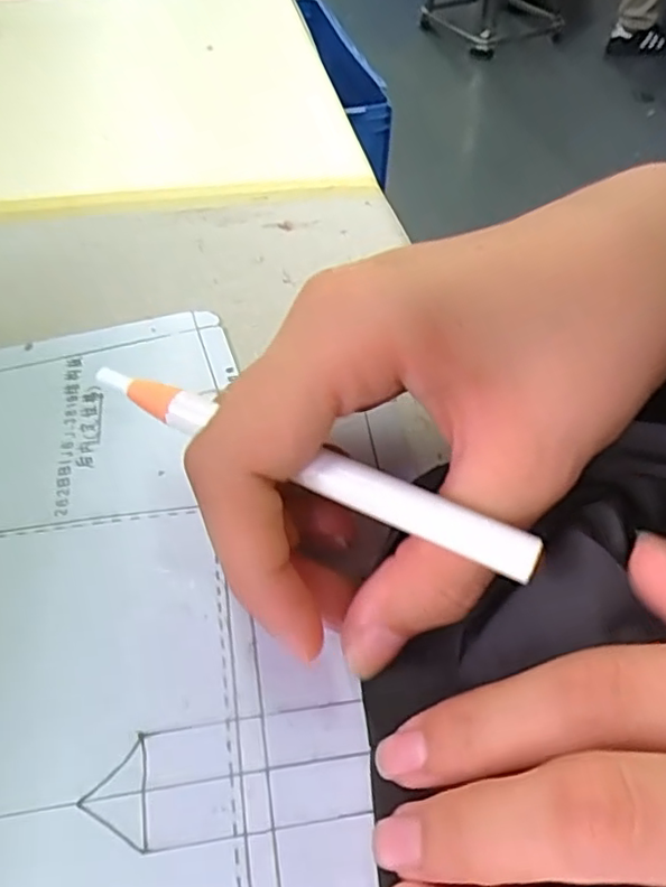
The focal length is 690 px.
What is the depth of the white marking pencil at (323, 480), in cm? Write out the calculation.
Edge pixels: (99, 374), (537, 564)
True size across the view ≈ 10.2 cm
Size in pixels = √((537 − 99)² + (564 − 374)²) = 477 px
Distance = focal length × true size / size in pixels = 690 × 10.2 / 477 = 14.8 cm
